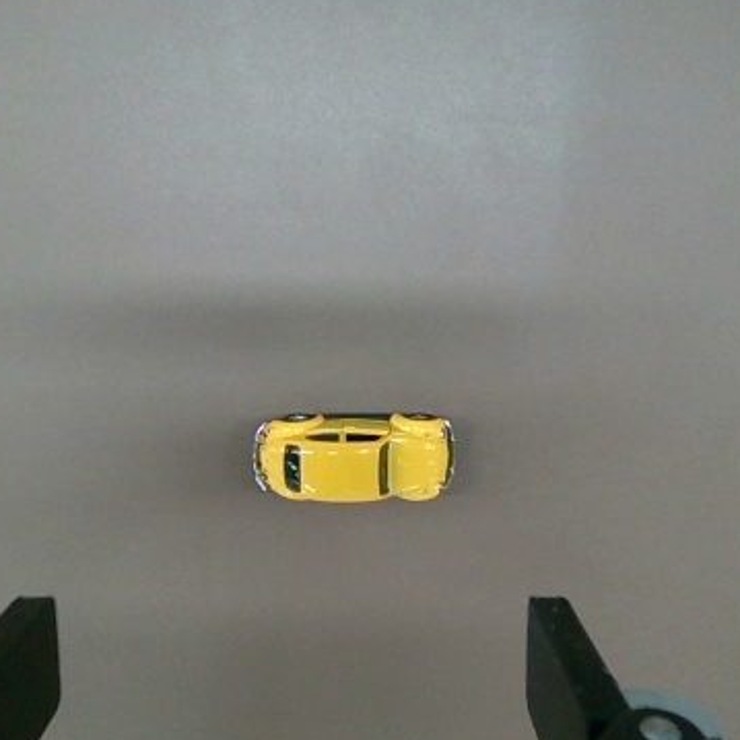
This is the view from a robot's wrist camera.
**Question:** 0.08 m wide hole, the yellow beetle car pass or not
(Y/N)
**Answer:** Y

**Question:** Next: overall length of the yellow beetle car. (in m) Round it.
**Answer:** approximately 0.11 m

**Question:** What's the distance from my viewpoint to the yellow beetle car (m)? Round it.
**Answer:** approximately 0.43 m

